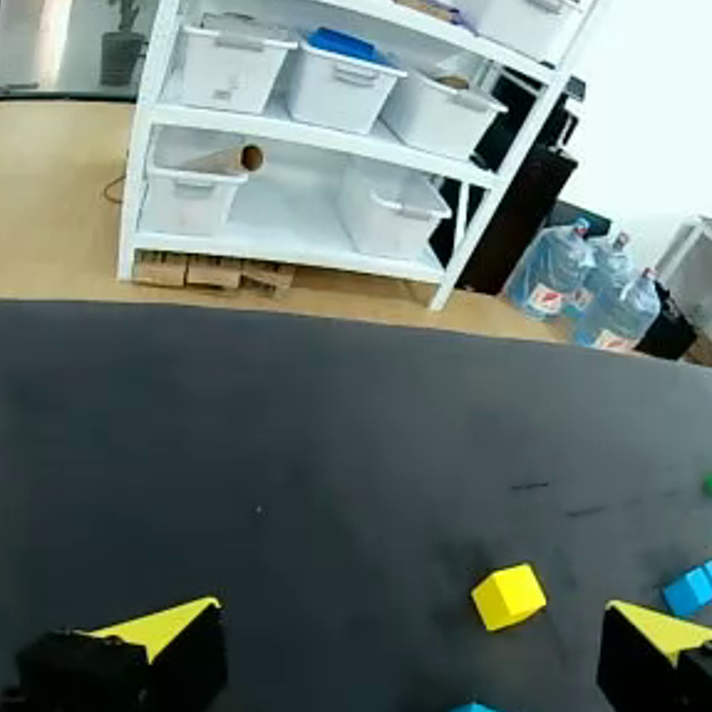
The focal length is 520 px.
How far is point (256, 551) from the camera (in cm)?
28.5
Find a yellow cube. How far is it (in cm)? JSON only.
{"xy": [512, 594], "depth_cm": 30.2}
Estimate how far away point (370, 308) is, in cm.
173.1
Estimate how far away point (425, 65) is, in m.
1.488
